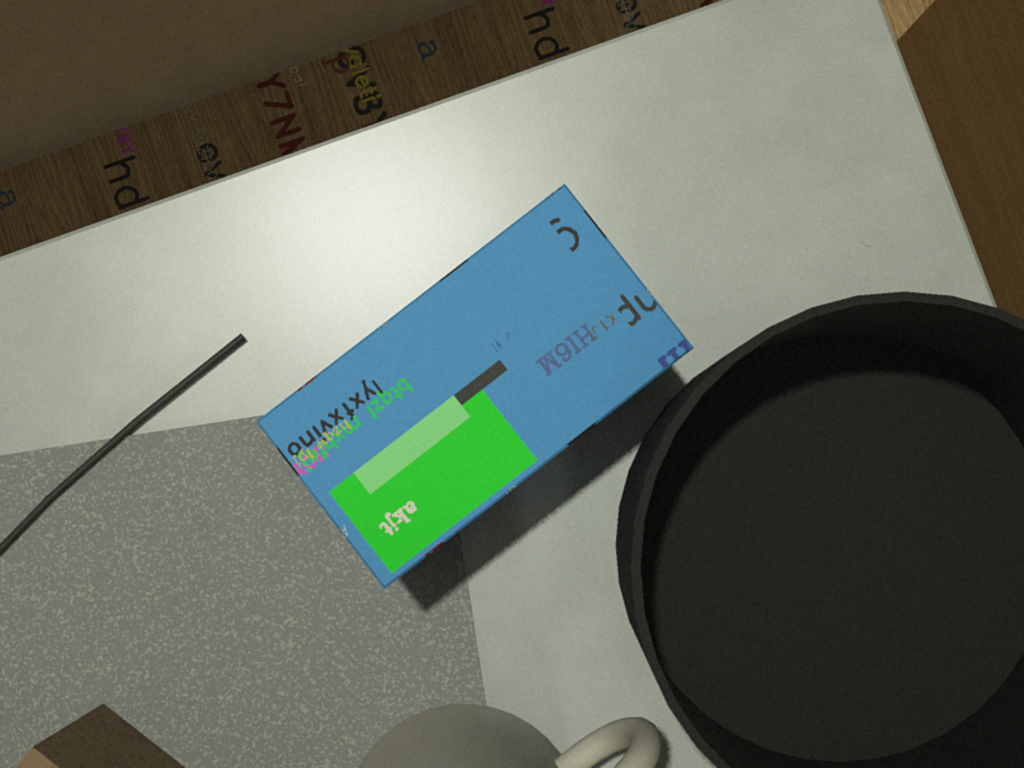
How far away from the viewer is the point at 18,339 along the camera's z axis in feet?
1.69

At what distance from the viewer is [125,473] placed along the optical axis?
1.676ft

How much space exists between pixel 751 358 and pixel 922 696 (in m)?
0.14

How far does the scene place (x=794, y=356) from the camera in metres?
0.51

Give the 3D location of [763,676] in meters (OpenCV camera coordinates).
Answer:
(0.094, 0.109, 0.505)

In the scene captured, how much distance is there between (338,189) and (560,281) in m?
0.12

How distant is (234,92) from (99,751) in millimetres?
838

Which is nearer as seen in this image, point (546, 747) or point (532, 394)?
point (532, 394)

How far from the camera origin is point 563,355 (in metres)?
0.44

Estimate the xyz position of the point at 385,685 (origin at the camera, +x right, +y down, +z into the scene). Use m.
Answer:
(-0.047, 0.113, 0.507)

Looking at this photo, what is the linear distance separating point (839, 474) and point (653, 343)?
11.3 centimetres

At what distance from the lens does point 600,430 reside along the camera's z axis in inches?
20.21

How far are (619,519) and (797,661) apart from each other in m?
0.09

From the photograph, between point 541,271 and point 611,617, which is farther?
point 611,617

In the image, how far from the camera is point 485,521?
0.51 m

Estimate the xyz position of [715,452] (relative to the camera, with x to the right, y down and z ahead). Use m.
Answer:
(0.076, 0.026, 0.509)

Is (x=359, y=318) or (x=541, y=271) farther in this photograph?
(x=359, y=318)

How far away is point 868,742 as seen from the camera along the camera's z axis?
1.652 feet

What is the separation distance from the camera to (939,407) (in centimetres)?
51.0

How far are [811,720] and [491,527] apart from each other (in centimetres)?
13.9

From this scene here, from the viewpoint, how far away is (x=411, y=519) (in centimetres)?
43.7
